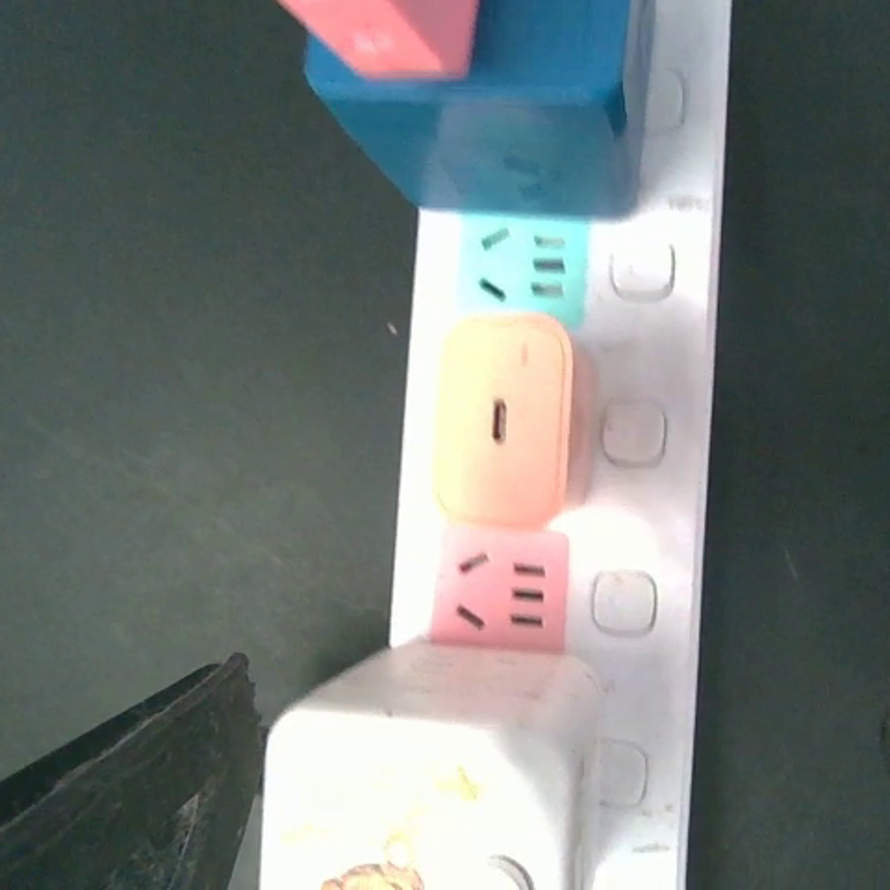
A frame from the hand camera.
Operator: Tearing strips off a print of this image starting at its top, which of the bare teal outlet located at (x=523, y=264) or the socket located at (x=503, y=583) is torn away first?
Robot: the bare teal outlet
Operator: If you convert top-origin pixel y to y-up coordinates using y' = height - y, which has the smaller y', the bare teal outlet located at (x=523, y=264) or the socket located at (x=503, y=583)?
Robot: the socket
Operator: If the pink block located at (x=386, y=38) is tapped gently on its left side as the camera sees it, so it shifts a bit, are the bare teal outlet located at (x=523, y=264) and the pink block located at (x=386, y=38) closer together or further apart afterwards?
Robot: closer together
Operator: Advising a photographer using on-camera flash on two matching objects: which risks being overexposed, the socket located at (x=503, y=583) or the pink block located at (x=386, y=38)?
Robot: the pink block
